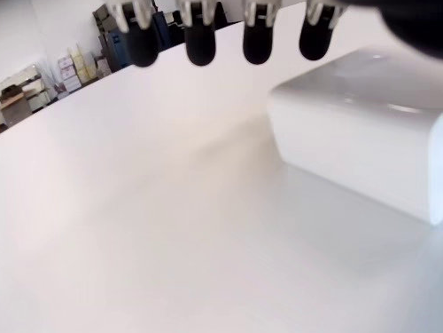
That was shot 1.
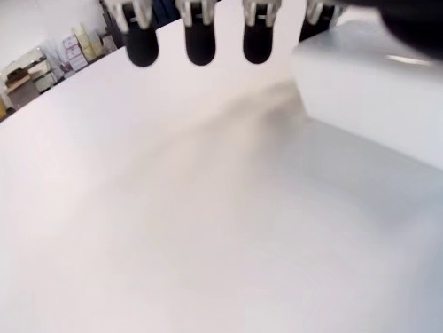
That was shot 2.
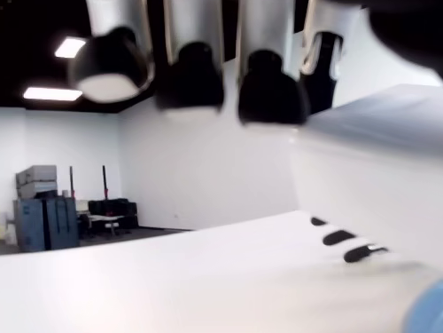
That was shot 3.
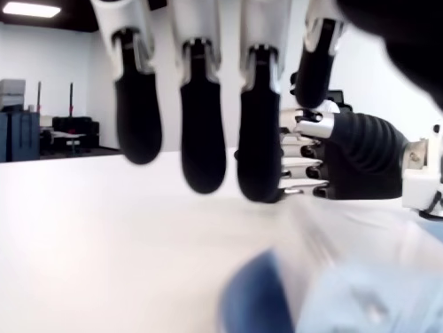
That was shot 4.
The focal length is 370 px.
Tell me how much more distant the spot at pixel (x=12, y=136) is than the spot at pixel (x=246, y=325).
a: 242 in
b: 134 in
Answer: b
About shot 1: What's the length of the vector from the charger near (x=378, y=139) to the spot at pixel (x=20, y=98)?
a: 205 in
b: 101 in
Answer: a
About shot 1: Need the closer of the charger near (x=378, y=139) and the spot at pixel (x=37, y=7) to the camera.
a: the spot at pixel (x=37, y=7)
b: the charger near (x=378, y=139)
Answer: b
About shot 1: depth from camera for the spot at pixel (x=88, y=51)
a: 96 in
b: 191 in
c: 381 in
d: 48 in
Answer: b
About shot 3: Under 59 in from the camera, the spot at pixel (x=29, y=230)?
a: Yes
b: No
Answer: b
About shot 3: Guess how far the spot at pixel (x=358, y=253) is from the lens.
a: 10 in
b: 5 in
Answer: a
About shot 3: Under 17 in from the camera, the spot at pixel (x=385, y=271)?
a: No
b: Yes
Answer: b
